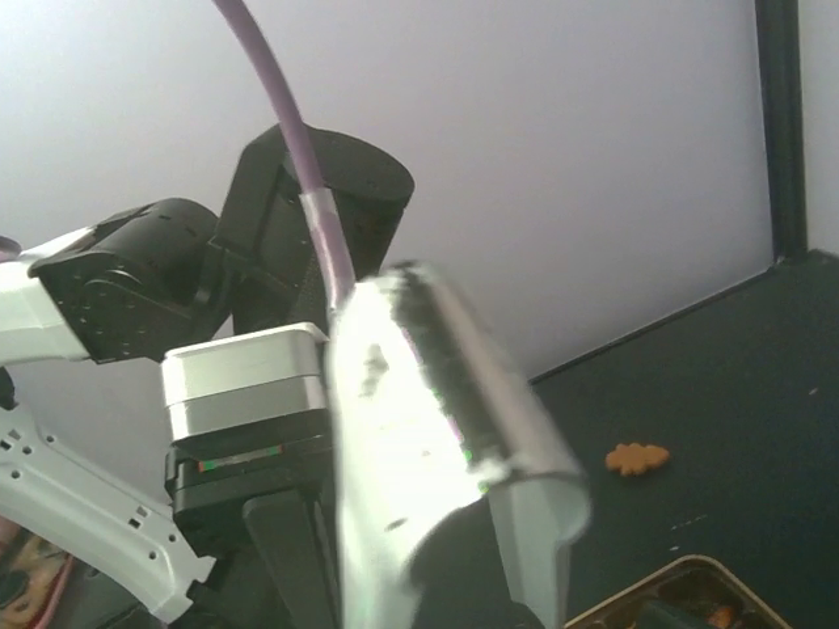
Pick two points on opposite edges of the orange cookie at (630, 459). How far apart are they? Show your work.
Physical span ~ 5.5 cm
Opposite edges: (606, 459), (667, 459)
Span in pixels = 667 - 606 = 61 px
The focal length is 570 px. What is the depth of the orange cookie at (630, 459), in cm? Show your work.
Distance from the camera = focal length * physical span / span in pixels = 570 * 5.5 / 61 = 51.4 cm
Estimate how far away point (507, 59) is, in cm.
62.9
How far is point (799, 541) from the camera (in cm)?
43.0
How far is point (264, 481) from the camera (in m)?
0.184
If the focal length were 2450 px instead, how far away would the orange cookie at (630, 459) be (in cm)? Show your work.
Distance from the camera = focal length * physical span / span in pixels = 2450 * 5.5 / 61 = 220.9 cm
